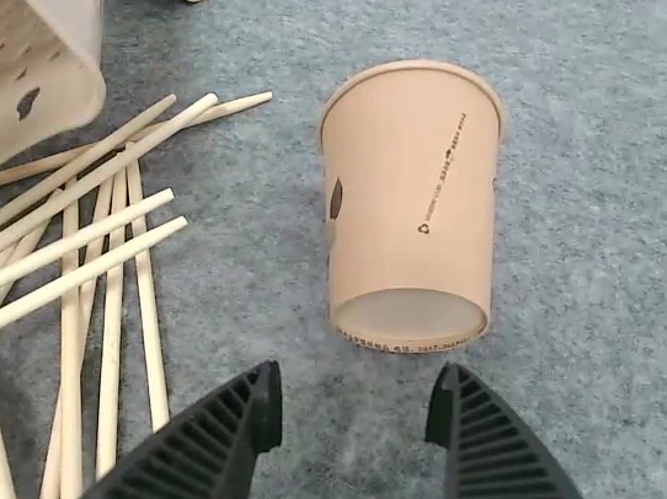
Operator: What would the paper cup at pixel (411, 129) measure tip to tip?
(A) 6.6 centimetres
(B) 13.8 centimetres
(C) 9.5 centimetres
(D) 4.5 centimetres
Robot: C
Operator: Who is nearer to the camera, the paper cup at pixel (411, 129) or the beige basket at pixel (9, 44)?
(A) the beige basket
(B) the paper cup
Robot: B
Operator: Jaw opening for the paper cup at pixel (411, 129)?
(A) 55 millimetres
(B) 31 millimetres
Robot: A
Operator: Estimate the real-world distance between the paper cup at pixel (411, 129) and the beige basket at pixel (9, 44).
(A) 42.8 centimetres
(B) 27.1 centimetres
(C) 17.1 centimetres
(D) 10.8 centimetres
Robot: C
